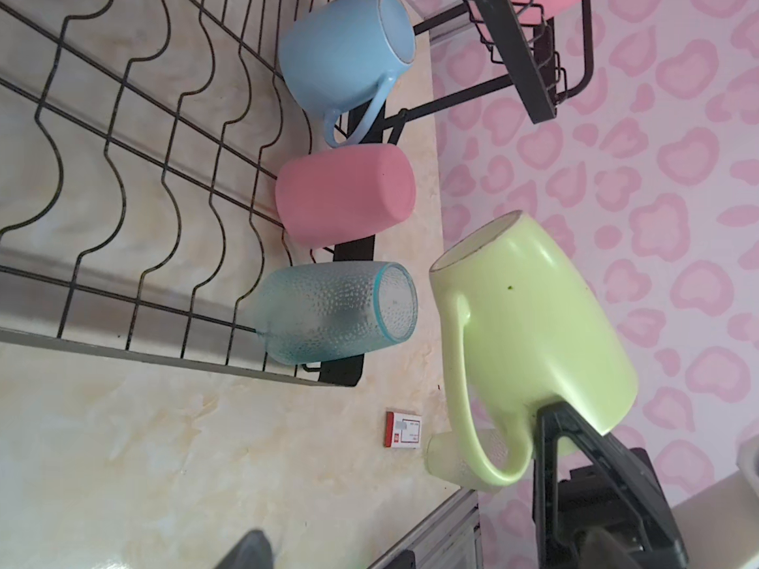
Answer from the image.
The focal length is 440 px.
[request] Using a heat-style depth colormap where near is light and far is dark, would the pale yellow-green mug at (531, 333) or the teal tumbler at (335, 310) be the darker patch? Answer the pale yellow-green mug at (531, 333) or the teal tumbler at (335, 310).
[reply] The teal tumbler
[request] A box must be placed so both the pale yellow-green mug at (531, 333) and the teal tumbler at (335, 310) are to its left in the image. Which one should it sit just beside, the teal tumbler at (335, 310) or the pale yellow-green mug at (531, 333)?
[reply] The pale yellow-green mug
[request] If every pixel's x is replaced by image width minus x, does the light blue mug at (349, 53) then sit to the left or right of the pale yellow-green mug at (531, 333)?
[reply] Right
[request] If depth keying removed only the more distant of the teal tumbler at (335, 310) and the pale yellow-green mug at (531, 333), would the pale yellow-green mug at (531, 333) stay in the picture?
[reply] Yes
